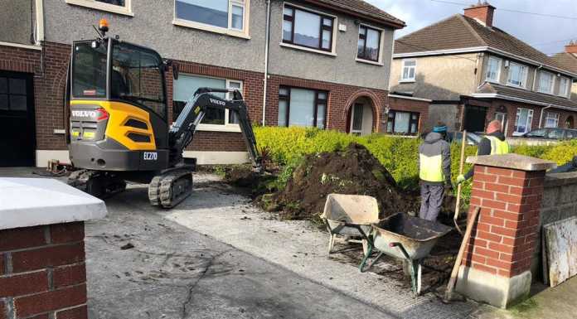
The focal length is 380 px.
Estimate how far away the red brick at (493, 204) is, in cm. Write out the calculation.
Edge pixels: (481, 202), (506, 205)
True span: about 26.6 cm
Span in the image = sqrt((506 - 481)^2 + (205 - 202)^2) = 25 px
Distance from the camera = focal length * true span / span in the image = 380 * 26.6 / 25 = 404.3 cm
